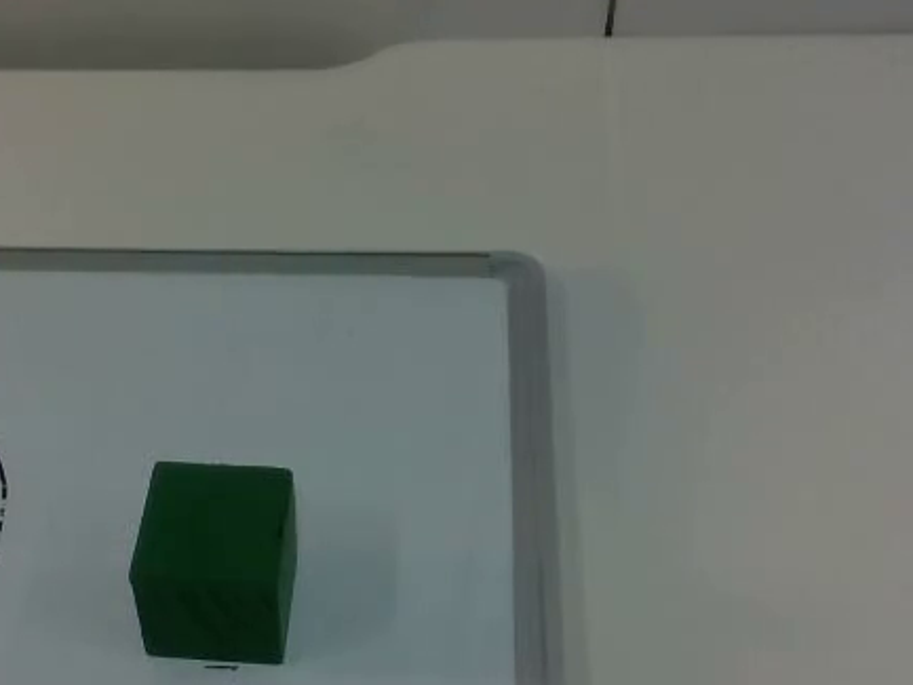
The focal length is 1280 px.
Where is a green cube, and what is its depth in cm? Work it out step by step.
Location: (214, 557)
Edge pixels: (208, 658), (218, 467)
Size in pixels = √((218 − 208)² + (658 − 467)²) = 191 px
True size ≈ 6.6 cm
Depth = focal length × true size ÷ size in pixels = 1280 × 6.6 ÷ 191 = 44.2 cm
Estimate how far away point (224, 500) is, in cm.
42.8
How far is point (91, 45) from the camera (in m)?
0.74
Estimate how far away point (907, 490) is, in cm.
48.5
